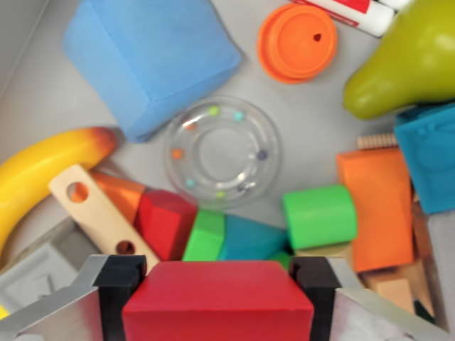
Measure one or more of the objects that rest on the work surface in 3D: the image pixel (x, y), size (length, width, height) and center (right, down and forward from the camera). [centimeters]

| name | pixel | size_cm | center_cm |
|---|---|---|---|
| orange lid | [296, 42] | [4.5, 4.4, 3.2] | [4.2, -8.0, 23.3] |

